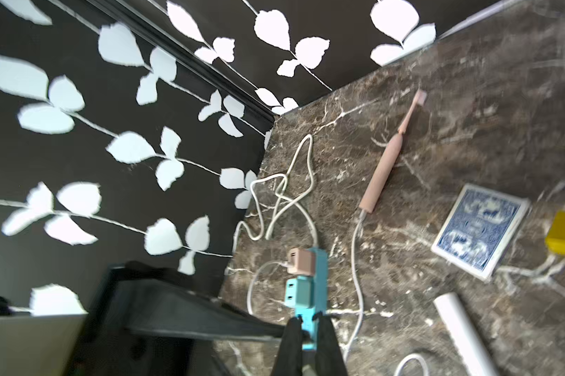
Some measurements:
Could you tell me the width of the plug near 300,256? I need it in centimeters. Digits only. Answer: 5.0
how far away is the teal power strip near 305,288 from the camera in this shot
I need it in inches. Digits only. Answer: 15.6
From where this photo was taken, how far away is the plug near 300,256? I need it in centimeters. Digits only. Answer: 41.1
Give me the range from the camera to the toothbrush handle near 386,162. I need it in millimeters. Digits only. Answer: 406
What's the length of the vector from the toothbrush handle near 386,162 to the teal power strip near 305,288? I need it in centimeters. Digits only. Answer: 24.5
